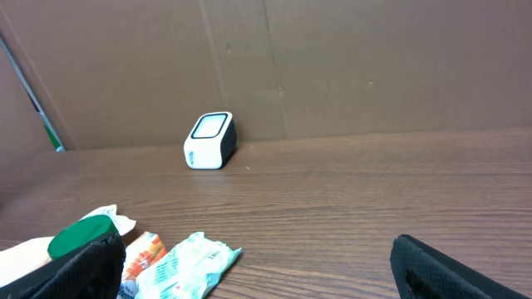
[INFO] width across the scanner: 4.6 in
[INFO] the scanner distance from viewpoint: 22.4 in
